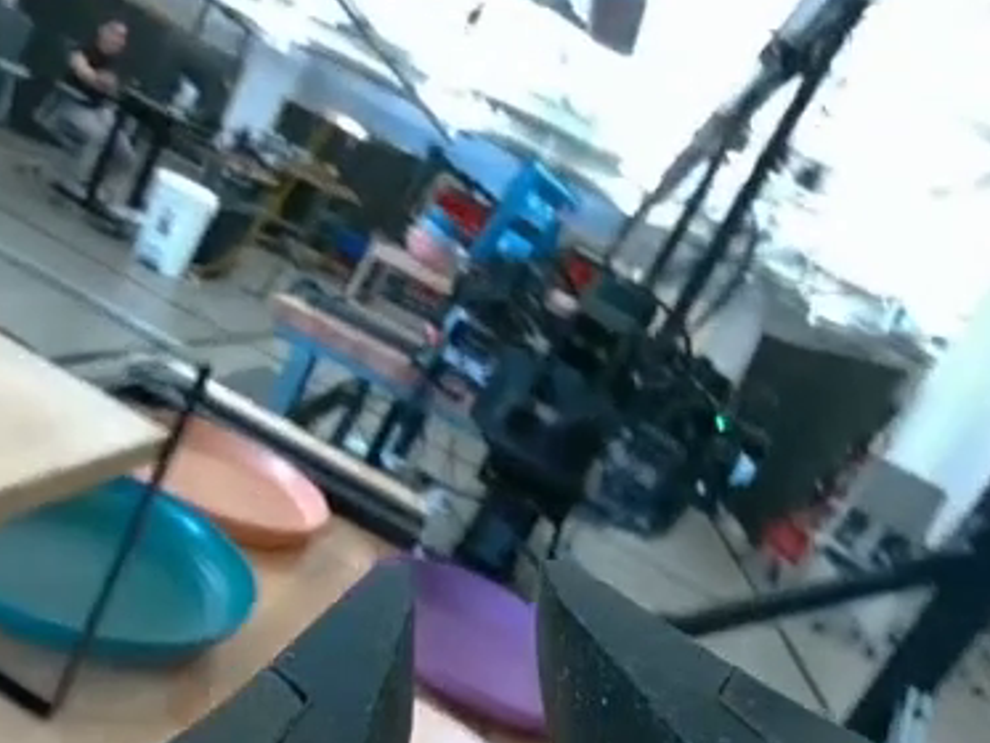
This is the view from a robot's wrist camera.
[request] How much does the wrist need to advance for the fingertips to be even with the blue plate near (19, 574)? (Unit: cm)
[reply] 31.5
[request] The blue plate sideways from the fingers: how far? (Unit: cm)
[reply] 22.0 to the left
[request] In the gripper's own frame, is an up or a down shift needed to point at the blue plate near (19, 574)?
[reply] down
